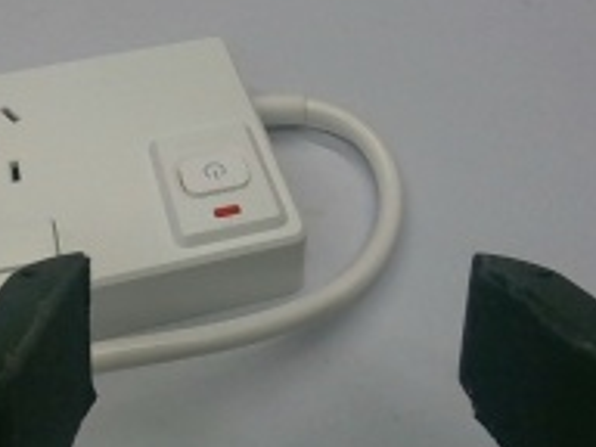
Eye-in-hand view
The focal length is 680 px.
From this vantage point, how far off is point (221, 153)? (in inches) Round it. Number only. 7
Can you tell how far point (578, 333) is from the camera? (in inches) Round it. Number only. 3
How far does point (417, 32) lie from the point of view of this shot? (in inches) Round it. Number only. 11
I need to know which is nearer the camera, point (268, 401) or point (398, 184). point (268, 401)
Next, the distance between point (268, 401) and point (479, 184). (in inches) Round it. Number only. 4
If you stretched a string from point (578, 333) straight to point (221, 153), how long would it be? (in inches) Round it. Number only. 5
